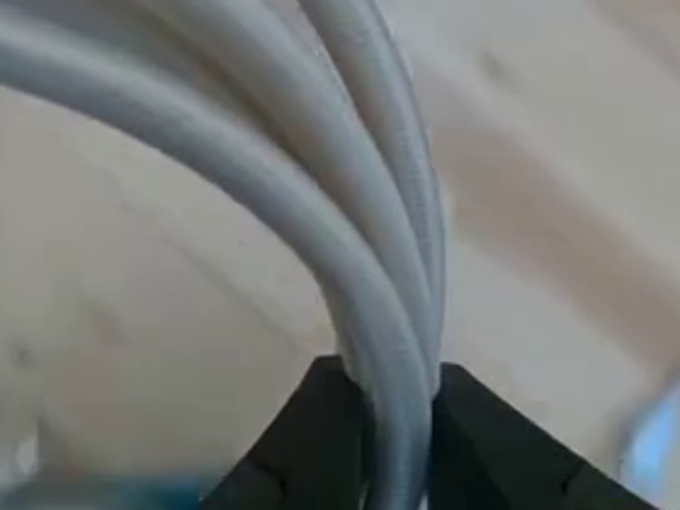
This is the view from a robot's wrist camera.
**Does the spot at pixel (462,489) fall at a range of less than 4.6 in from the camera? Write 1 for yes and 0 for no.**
1

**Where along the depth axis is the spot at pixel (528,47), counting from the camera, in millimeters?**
I'd say 343 mm.

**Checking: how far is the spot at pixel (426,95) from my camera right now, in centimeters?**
About 34.0 cm from the camera.

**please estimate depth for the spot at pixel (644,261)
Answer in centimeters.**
About 34.4 cm from the camera.

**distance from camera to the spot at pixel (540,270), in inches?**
The spot at pixel (540,270) sits about 13.4 in away.

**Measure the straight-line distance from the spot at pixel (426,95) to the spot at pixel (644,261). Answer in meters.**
Roughly 0.118 m in a straight line.

